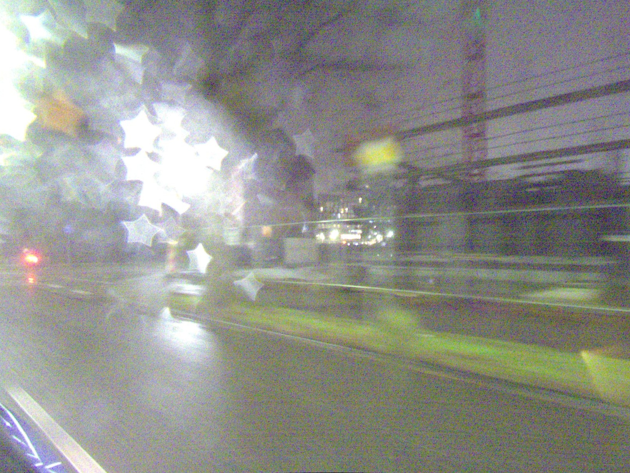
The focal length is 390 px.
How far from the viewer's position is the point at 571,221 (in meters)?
15.3

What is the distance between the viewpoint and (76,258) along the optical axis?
3468 cm

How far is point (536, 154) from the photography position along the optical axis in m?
15.0

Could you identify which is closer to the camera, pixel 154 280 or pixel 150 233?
pixel 154 280

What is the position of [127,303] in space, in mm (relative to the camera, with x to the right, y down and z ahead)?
(-5012, 1737, 10803)

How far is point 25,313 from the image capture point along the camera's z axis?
8.93 metres

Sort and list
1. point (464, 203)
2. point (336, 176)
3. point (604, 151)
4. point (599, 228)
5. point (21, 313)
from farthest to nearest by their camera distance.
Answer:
point (336, 176) → point (464, 203) → point (599, 228) → point (604, 151) → point (21, 313)

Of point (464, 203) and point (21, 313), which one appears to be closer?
point (21, 313)

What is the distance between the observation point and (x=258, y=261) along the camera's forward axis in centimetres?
1319

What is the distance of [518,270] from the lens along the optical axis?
1644cm

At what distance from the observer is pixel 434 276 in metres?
19.1

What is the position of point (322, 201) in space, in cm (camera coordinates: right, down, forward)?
(146, -616, 7025)

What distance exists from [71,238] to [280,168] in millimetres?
18979

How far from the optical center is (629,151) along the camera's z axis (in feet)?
43.9

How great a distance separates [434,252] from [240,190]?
22720 millimetres

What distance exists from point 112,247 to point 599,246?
110 feet

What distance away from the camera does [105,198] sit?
33.5m

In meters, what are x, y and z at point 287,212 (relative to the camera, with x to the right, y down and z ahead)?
(-2.72, -2.39, 40.12)

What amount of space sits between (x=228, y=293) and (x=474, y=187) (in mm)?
12294

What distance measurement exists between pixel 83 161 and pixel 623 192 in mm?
48012

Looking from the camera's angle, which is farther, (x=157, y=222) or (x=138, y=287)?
(x=157, y=222)

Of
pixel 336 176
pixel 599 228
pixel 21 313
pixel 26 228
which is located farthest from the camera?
pixel 26 228

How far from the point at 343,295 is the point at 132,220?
29791mm
